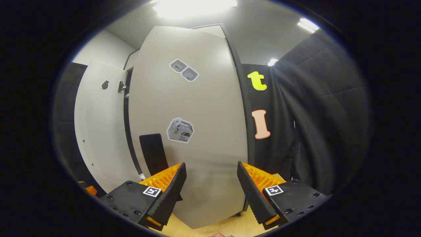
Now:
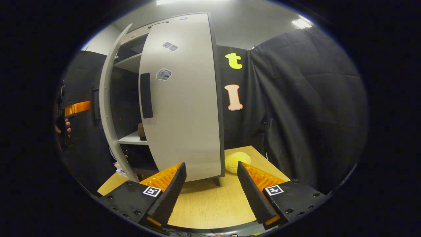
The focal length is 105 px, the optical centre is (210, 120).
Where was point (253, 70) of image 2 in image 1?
[279, 90]
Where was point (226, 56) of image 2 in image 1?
[248, 75]
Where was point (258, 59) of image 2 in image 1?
[282, 76]
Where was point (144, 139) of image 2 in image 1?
hidden
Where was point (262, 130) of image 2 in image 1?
[290, 156]
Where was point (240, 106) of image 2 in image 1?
[268, 134]
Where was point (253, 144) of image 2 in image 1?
[279, 170]
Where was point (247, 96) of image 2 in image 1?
[274, 121]
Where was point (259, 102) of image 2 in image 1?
[287, 126]
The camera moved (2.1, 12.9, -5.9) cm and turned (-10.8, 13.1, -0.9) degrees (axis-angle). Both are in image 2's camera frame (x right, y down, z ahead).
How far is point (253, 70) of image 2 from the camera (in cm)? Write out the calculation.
Match in image 1: (279, 90)
Lens distortion: too large to triangulate
Depth by eye ≈ 107.5 cm
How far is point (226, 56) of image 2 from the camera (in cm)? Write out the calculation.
Match in image 1: (248, 75)
Lens distortion: too large to triangulate
Depth by eye ≈ 103.1 cm
